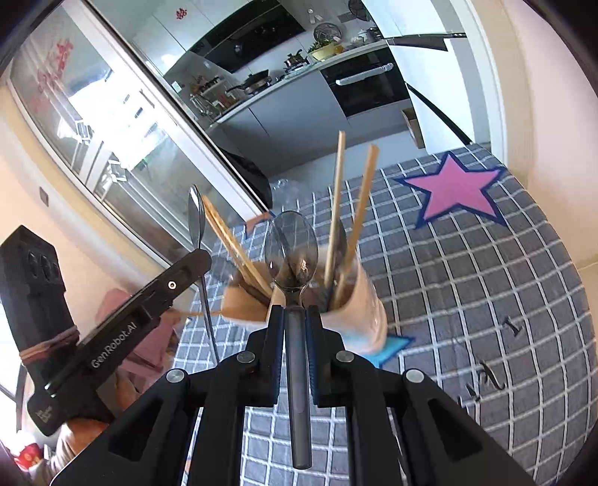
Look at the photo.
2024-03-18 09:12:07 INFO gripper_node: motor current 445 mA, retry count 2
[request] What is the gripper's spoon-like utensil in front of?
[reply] It is in front of the light-coloured container that holds other utensils.
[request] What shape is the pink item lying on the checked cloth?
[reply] It is shaped like a five-pointed star.
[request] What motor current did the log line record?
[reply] 445 mA
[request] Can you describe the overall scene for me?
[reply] A black gripper is held over a table covered with a grey and white checked cloth, where utensils stand in containers. Behind it, past a sliding glass door, is a kitchen with grey and white cabinets, a built-in oven and a dark range hood.
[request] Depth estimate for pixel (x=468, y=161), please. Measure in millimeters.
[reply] 337 mm
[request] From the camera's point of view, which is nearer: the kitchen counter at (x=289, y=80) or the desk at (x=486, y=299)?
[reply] The desk
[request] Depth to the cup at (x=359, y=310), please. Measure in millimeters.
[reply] 187 mm
